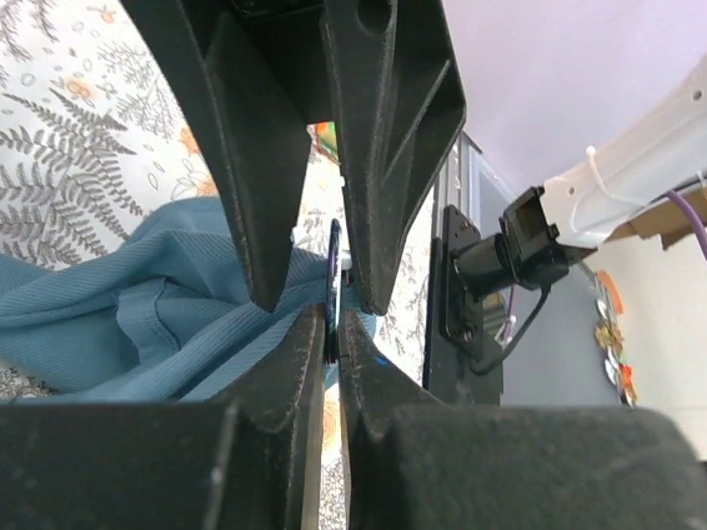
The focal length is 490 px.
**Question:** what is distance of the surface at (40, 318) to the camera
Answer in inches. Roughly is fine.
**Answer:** 9 inches

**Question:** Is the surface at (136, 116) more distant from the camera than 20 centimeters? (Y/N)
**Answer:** Y

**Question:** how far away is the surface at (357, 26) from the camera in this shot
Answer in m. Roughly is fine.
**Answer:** 0.11 meters

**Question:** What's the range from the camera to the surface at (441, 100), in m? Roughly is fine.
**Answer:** 0.16 meters

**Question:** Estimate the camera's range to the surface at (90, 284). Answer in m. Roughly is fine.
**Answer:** 0.24 meters

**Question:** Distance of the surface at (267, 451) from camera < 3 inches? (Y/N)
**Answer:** Y

